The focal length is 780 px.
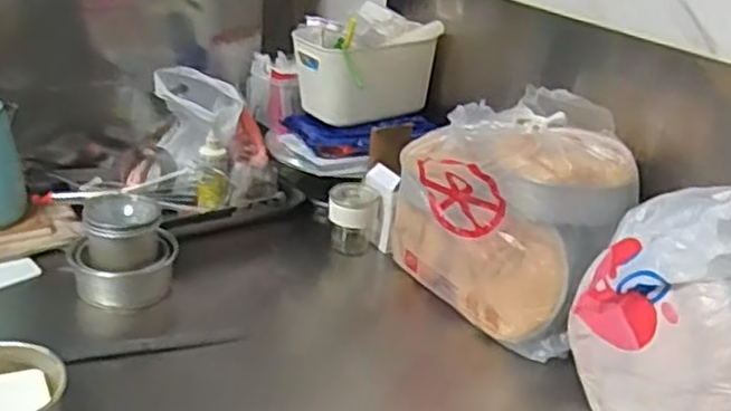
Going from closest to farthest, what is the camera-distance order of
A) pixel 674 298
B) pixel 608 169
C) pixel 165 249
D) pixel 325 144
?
pixel 674 298, pixel 608 169, pixel 165 249, pixel 325 144

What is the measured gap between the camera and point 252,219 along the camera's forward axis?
4.565ft

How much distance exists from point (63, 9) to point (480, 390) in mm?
1133

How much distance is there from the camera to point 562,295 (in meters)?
1.101

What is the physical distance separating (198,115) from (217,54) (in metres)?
0.330

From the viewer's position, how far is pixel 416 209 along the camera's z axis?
1260 millimetres

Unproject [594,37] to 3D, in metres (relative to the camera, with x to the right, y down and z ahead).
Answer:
(0.443, -0.326, 1.511)

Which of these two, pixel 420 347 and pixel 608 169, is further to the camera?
pixel 420 347

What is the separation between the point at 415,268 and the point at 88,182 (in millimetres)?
610

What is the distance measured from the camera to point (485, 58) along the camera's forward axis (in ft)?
4.960

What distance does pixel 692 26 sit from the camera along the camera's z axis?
106.3 cm

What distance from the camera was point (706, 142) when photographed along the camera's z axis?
114.6cm

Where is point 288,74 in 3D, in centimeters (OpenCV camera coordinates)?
(-14.6, -25.1, 149.0)

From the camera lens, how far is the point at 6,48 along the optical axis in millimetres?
1559

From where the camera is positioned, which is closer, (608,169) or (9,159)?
(608,169)

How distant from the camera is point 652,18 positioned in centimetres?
111.7

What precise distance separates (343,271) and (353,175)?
181 mm

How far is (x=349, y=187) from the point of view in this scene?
1.364m

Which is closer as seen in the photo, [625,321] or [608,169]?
[625,321]

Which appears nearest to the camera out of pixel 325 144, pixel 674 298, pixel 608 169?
pixel 674 298

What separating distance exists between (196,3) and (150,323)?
2.744ft

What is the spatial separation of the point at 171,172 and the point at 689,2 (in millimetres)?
909

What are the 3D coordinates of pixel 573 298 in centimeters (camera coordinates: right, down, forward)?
(28.9, 13.0, 108.1)
